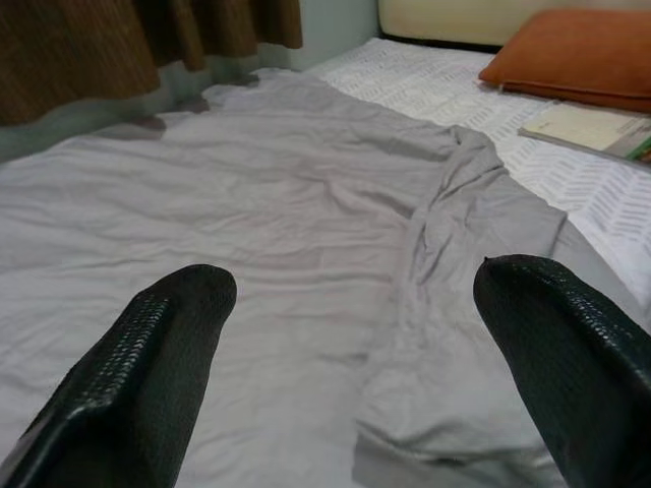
Subtracting the depth of the surface at (233, 203) from that of the surface at (301, 136) gives 14.3 centimeters.
Subtracting the depth of the surface at (361, 341) from that of the surface at (104, 54) gives 30.2 centimeters.
Subtracting the depth of the surface at (544, 300) from that of the surface at (121, 39) gives 62.0 centimeters.
Measured point to point, the surface at (104, 54) and the surface at (301, 136) are 36.2 centimeters apart.
The surface at (108, 196) has a depth from the camera of 65.8 centimeters.
The segment joining the surface at (233, 203) and the surface at (108, 196) has a length of 21.2 centimeters.
